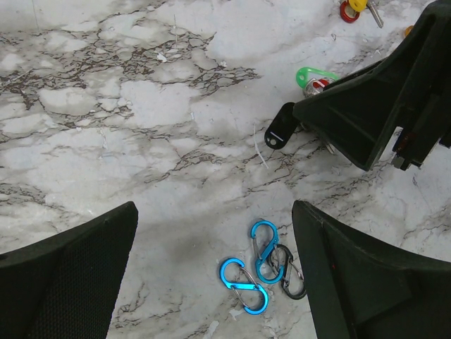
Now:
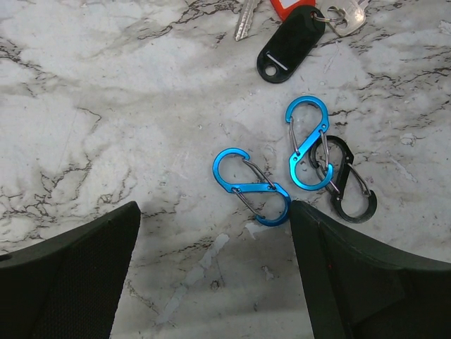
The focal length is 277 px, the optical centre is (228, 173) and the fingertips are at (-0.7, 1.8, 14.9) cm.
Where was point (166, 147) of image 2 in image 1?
[170, 263]
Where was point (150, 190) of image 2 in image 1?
[160, 296]
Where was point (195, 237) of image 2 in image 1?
[195, 327]
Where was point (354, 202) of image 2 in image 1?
[295, 284]
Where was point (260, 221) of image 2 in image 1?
[246, 310]
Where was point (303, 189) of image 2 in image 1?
[266, 283]
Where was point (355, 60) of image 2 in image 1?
[288, 192]
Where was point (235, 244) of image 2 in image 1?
[223, 326]
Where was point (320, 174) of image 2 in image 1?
[274, 271]
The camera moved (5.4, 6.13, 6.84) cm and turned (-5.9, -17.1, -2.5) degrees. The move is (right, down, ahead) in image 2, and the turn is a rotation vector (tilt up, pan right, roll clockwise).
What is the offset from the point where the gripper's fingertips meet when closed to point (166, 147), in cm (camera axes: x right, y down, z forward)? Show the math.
Same point in image 1: (170, 263)
Lens distortion: small
Corrected for the turn = (170, 263) rotated by (5.9, 17.1, 2.5) degrees = (251, 230)
Disparity in x = 251 − 166 = 85 px
Pixels from centre = 251 − 228 = 23 px
Depth = (focal length × move right − pixels from centre × move ahead) / disparity = (277 × 5.4 − 23 × 6.84) / 85 = (1495.8 − 157.32) / 85 = 1338.48 / 85 = 15.7 cm
Right of the camera = (x − centre x) × depth / focal length = (166 − 228) × 15.7 / 277 = -3.5 cm
Down from the camera = (y − centre y) × depth / focal length = (147 − 173) × 15.7 / 277 = -1.5 cm
Offset = (right, down, depth) − fingertips = (-3.5, -1.5, 15.7) − (-0.7, 1.8, 14.9) = (-2.8, -3.3, 0.8) cm
Between the fingers? no
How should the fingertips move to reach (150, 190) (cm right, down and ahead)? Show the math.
Same point in image 1: (160, 296)
Lens distortion: small
Corrected for the turn = (160, 296) rotated by (5.9, 17.1, 2.5) degrees = (241, 259)
Disparity in x = 241 − 150 = 91 px
Pixels from centre = 241 − 228 = 13 px
Depth = (focal length × move right − pixels from centre × move ahead) / disparity = (277 × 5.4 − 13 × 6.84) / 91 = (1495.8 − 88.92) / 91 = 1406.88 / 91 = 15.5 cm
Right of the camera = (x − centre x) × depth / focal length = (150 − 228) × 15.5 / 277 = -4.4 cm
Down from the camera = (y − centre y) × depth / focal length = (190 − 173) × 15.5 / 277 = 1.0 cm
Offset = (right, down, depth) − fingertips = (-4.4, 1.0, 15.5) − (-0.7, 1.8, 14.9) = (-3.7, -0.8, 0.6) cm
Between the fingers? maybe
